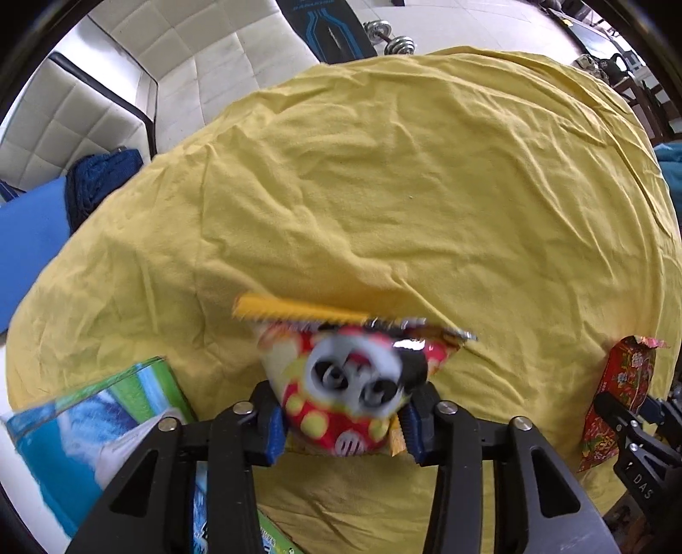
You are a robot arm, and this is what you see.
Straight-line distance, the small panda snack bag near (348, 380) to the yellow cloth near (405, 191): 8cm.
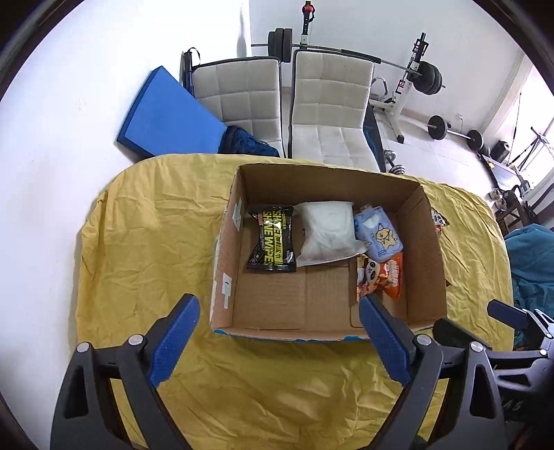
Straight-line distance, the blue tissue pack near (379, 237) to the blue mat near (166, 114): 67cm.
